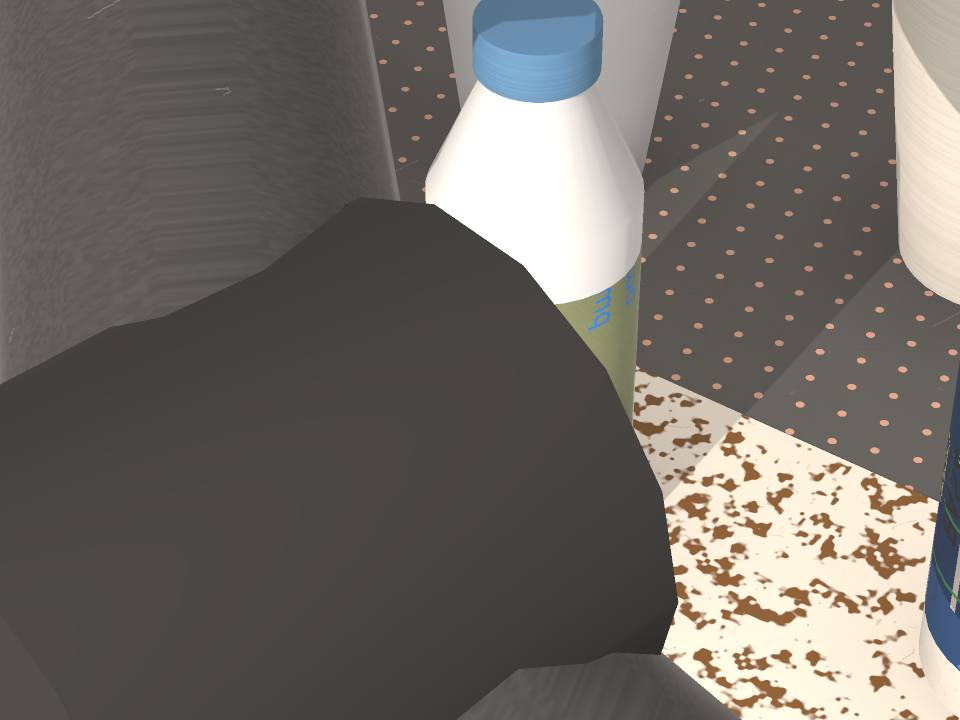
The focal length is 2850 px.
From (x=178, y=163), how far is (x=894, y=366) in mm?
430

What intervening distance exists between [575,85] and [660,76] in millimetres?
194

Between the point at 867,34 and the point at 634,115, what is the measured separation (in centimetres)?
12.7

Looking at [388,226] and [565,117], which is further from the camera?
[565,117]

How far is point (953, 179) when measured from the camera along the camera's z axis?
2.603 ft

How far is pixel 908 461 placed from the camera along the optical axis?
0.774m

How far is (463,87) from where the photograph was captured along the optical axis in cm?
84.3

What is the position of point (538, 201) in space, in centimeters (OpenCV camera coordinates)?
(1.4, -3.7, 66.1)

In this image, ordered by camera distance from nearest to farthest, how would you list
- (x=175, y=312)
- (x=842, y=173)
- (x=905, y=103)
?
(x=175, y=312), (x=905, y=103), (x=842, y=173)

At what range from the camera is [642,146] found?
85.6 centimetres

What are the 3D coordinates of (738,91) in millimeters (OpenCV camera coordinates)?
(82, -85, 906)

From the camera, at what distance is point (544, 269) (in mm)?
668

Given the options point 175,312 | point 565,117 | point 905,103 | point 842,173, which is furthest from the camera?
point 842,173

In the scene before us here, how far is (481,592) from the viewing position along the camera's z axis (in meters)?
0.370

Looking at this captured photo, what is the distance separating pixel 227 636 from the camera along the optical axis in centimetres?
35.0

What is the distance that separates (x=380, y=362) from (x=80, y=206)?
59mm

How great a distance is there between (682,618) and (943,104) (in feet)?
0.534

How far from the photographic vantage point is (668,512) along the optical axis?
2.486ft

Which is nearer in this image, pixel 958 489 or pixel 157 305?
pixel 157 305

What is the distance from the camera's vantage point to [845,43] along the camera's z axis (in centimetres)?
92.6

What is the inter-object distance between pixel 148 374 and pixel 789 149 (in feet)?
1.753

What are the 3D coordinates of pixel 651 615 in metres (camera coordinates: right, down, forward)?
(0.024, 0.035, 0.392)

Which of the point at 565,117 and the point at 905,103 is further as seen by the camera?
the point at 905,103
